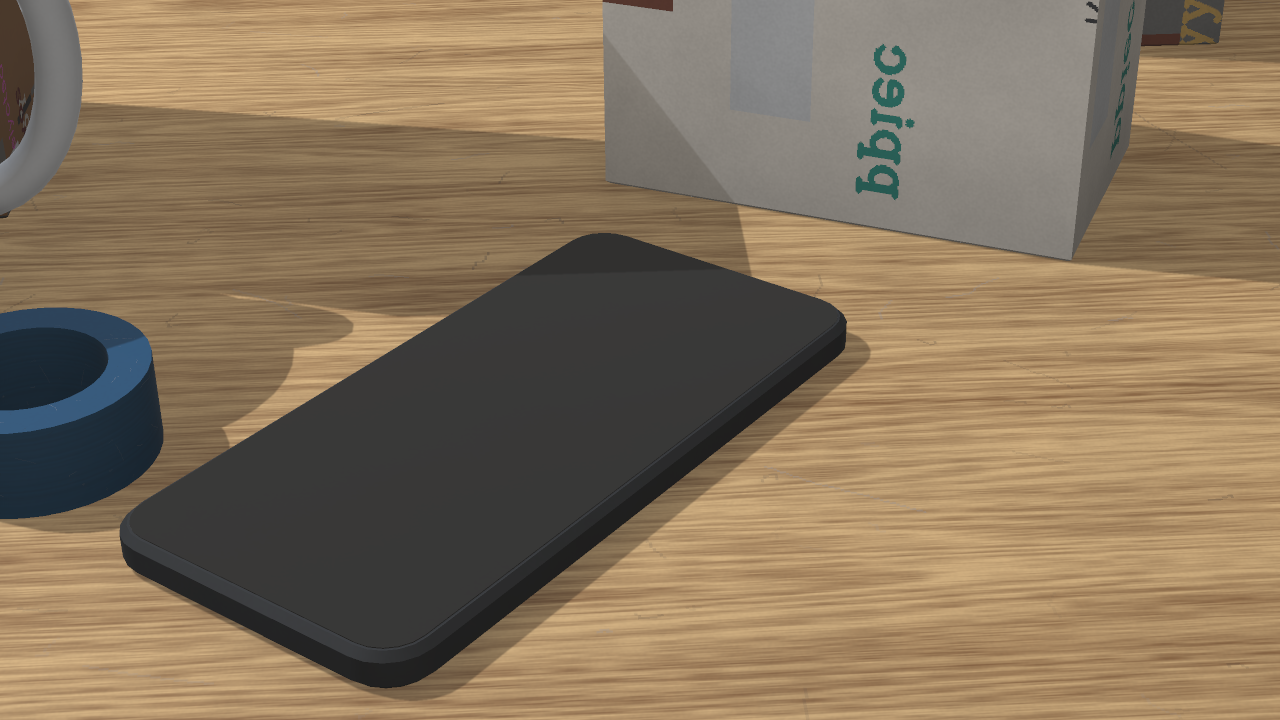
Q: What's the camera depth reading for the phone at column 480, row 455? Roughly is fine.
A: 0.40 m
Q: Along the viewing direction, how far away is the point at column 133, row 413? Roughly is fine.
A: 0.40 m
Q: In this picture, how far from the camera is the point at column 588, row 51? Roughly is fine.
A: 0.60 m
